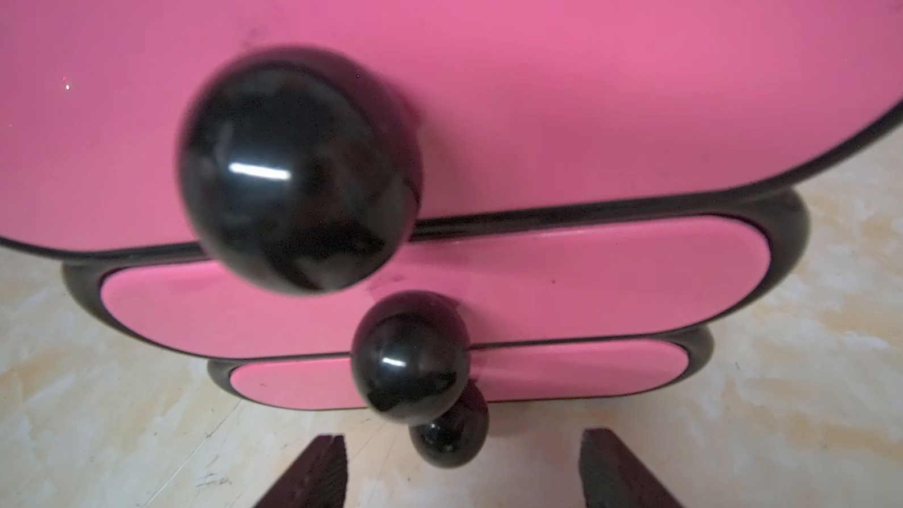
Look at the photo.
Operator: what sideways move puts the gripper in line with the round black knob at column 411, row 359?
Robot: left: 1.1 centimetres
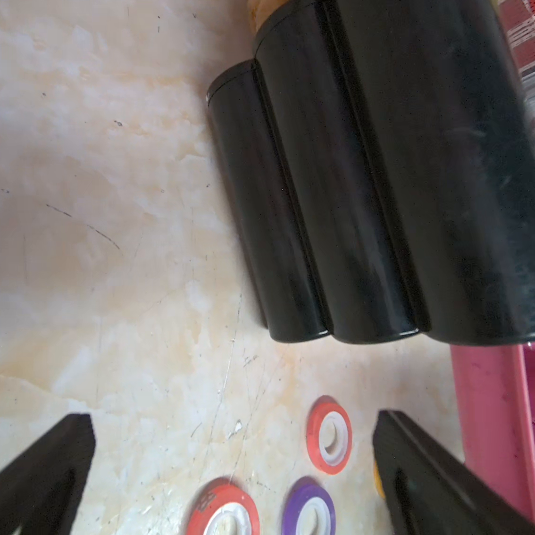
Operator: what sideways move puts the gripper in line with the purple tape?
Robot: right: 6.4 centimetres
